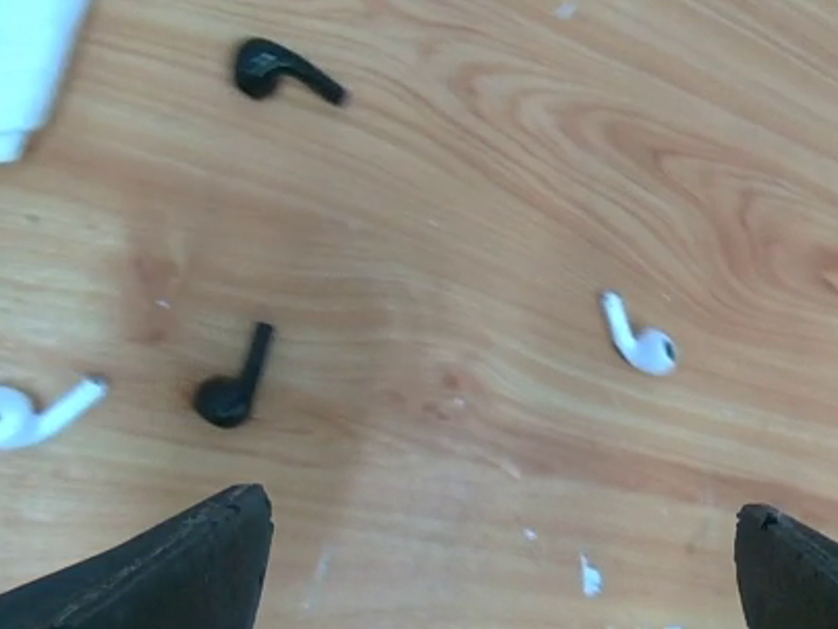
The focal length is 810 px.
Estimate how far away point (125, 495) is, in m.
0.22
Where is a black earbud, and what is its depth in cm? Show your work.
Location: (264, 61)
Edges: (234, 66), (323, 73)
Size in pixels = sqrt((323 - 234)^2 + (73 - 66)^2) = 89 px
Real size ≈ 2.4 cm
Distance from the camera = focal length * real size / size in pixels = 810 * 2.4 / 89 = 21.8 cm
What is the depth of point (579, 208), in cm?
27.3
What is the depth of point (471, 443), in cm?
26.2
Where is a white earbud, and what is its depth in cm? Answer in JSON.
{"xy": [5, 420], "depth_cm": 20.7}
